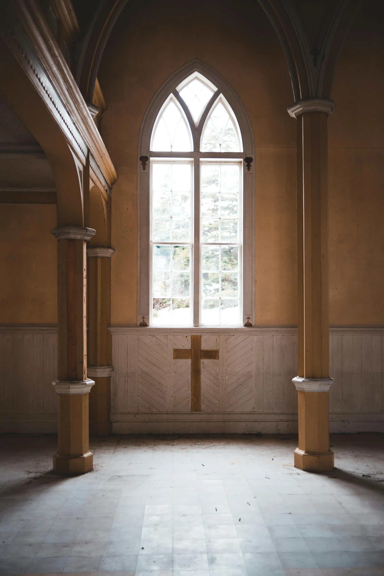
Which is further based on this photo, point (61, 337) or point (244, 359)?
point (244, 359)

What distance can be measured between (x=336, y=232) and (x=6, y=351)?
16.5ft

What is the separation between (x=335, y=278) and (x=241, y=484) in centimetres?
339

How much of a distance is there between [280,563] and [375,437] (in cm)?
378

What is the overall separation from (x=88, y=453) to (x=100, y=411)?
1.50m

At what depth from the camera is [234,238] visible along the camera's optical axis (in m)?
6.72

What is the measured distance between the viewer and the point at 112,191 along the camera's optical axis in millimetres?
6551

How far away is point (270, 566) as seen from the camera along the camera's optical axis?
2961 millimetres

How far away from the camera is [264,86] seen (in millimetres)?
6594

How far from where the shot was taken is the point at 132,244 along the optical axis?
21.5 feet

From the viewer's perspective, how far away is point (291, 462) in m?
5.08

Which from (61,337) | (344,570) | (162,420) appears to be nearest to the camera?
(344,570)

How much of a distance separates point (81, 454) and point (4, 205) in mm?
3750

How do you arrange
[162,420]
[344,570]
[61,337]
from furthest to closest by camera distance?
[162,420]
[61,337]
[344,570]

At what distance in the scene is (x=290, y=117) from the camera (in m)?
6.56

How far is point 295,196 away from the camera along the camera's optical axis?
263 inches

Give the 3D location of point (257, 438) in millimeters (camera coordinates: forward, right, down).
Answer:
(6168, 896, 2041)

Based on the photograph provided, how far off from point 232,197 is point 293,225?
99cm

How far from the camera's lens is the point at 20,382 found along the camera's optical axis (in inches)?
254

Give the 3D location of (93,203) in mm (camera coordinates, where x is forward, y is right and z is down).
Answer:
(5980, -1299, -1119)

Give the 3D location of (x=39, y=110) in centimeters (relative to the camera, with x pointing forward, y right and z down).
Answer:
(348, -117, -136)

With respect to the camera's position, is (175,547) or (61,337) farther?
(61,337)

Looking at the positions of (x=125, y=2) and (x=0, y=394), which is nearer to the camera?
(x=125, y=2)
